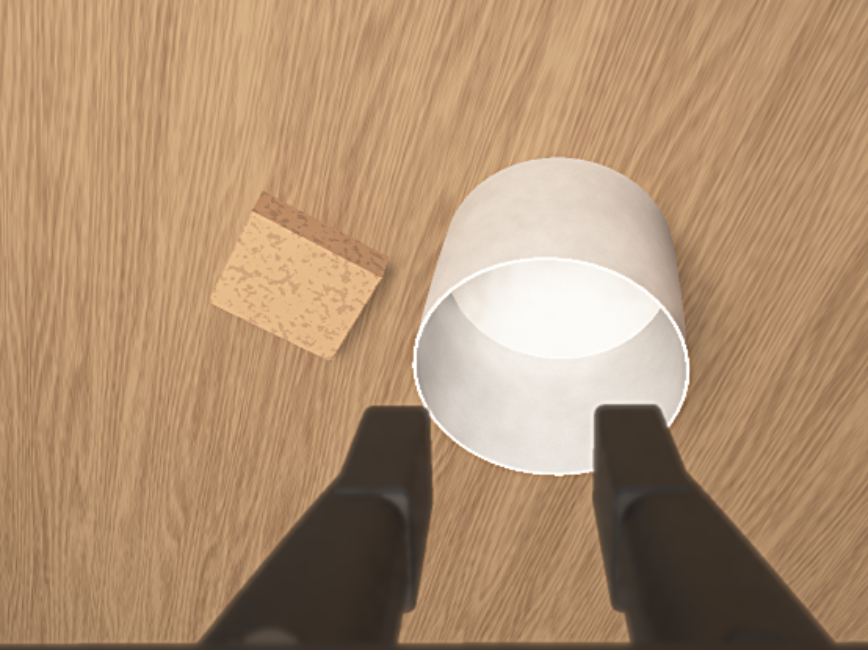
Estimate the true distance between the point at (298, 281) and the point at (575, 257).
161 millimeters
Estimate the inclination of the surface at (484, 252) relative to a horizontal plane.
90 degrees
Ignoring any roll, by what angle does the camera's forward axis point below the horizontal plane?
53 degrees
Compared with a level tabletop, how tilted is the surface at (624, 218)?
89 degrees
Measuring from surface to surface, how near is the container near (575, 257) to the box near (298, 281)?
27 millimeters
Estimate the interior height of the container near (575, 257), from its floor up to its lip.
83 millimeters
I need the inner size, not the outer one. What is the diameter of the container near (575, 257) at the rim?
113 millimeters
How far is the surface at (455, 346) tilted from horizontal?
88 degrees
